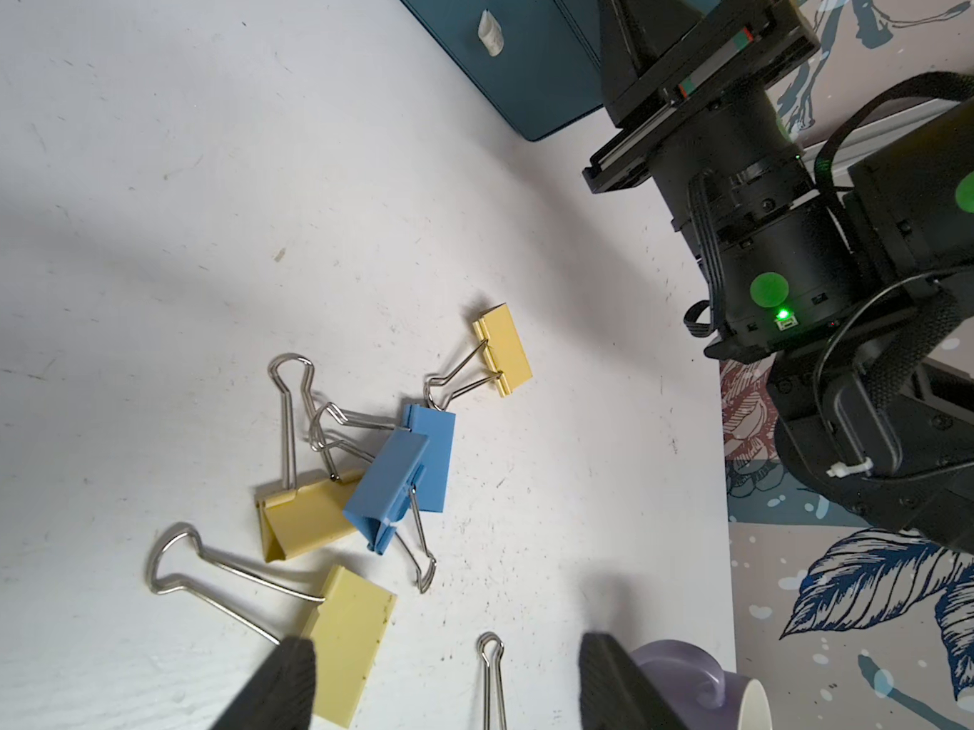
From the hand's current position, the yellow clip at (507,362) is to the right.
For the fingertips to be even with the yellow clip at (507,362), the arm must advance 222 mm.
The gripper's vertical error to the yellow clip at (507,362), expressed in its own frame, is 44 mm down.
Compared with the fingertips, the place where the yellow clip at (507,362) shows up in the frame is higher.
